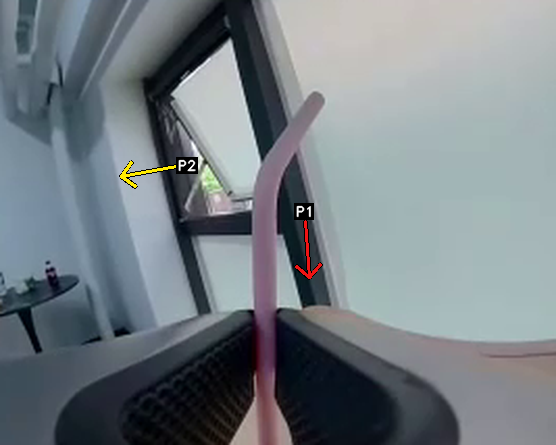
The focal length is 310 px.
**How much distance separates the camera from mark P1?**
1.09 metres

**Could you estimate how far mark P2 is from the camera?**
1.56 metres

